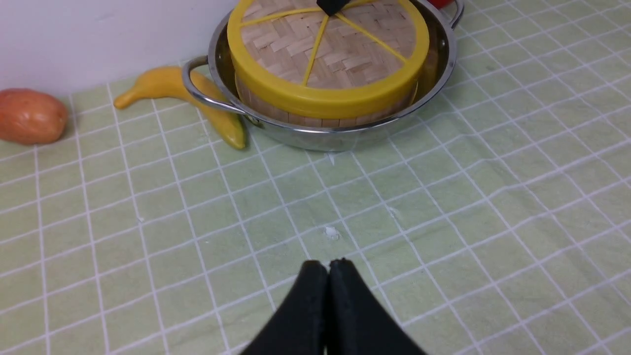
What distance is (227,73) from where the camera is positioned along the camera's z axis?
1.644 feet

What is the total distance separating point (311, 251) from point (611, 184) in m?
0.32

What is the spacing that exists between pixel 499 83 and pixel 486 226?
21.8 centimetres

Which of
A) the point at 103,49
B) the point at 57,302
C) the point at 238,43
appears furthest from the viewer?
the point at 103,49

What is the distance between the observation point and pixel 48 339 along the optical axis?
0.39m

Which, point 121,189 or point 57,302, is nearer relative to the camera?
point 57,302

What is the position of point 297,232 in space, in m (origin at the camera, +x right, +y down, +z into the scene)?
(-0.020, 0.049, 0.442)

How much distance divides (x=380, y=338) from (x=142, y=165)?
472 mm

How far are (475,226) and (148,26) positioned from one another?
0.45 meters

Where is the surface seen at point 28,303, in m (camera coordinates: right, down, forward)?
(-0.264, 0.110, 0.407)

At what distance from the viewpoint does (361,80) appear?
43.9 cm

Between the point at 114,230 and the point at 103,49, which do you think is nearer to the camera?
the point at 114,230

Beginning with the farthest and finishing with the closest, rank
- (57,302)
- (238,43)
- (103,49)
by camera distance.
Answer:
(103,49), (238,43), (57,302)

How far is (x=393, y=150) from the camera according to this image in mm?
500

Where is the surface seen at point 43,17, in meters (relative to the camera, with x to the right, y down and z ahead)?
(-0.306, -0.185, 0.497)

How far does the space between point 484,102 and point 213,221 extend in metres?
0.35

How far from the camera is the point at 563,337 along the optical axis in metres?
0.37

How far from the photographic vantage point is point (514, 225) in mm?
439

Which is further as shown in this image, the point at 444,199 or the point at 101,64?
the point at 101,64

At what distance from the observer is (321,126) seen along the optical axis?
455 millimetres

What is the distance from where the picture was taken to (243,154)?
0.50 metres

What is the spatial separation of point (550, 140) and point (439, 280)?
22.5 cm

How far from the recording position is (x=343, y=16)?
1.558ft
